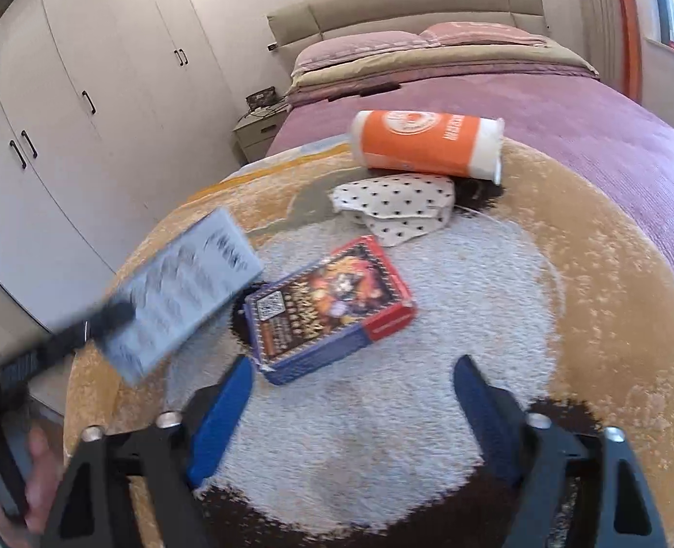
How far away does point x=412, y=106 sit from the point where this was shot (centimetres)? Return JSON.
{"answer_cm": 90.5}

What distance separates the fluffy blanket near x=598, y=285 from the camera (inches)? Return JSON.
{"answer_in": 5.2}

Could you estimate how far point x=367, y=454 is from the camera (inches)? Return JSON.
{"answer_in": 5.1}

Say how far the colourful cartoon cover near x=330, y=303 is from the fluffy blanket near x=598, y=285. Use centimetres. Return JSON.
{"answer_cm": 17.2}

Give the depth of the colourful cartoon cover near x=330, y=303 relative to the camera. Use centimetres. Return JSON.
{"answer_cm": 17.5}

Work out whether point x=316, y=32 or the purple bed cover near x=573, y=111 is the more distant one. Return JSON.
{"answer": "point x=316, y=32"}

